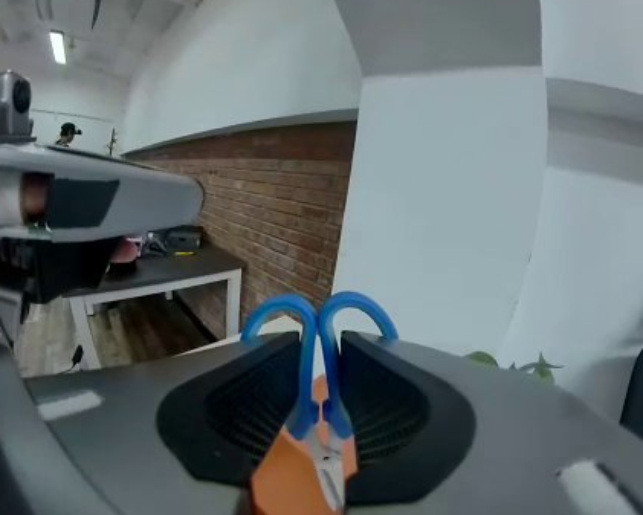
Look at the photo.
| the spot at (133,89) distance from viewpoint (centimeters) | 282.3 |
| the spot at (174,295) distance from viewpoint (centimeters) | 194.3 |
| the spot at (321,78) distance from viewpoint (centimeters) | 60.1 |
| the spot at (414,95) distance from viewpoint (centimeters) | 40.6 |
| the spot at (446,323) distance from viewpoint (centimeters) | 44.8 |
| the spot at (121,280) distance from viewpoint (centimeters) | 72.6 |
